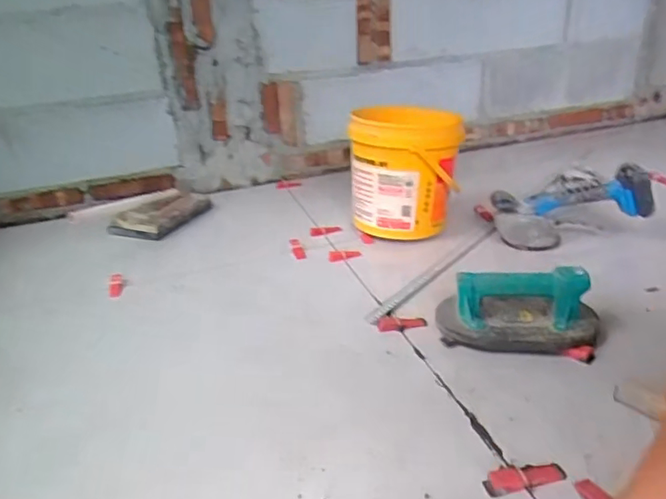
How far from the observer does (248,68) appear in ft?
4.59

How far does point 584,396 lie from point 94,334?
2.527 ft

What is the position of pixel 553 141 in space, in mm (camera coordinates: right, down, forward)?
(788, -386, 1901)

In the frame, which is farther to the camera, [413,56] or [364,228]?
[413,56]

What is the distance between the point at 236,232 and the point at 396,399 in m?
0.64

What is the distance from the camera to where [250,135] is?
4.846 ft

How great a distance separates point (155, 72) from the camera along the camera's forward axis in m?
1.30

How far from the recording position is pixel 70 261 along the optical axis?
1169 millimetres

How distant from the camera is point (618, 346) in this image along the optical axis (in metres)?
0.77

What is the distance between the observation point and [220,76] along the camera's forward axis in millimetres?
1375

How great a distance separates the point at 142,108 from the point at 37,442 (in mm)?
892

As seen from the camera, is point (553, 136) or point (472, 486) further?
point (553, 136)

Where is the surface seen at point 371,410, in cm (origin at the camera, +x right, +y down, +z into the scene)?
(5.2, 21.3, 70.6)

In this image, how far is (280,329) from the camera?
880 mm

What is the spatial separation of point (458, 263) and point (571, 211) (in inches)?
10.10

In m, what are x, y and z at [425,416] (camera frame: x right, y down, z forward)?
(0.119, 0.216, 0.685)

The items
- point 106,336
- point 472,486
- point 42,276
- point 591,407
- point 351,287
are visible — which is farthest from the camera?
point 42,276

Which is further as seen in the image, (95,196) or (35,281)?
(95,196)

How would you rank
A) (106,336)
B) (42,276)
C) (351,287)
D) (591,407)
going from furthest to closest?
(42,276)
(351,287)
(106,336)
(591,407)

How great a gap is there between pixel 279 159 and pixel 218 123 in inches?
8.22

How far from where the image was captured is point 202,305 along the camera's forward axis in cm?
99.6

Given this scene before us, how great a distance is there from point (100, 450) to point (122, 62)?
3.087 ft

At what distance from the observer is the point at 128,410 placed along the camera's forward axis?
0.73 metres
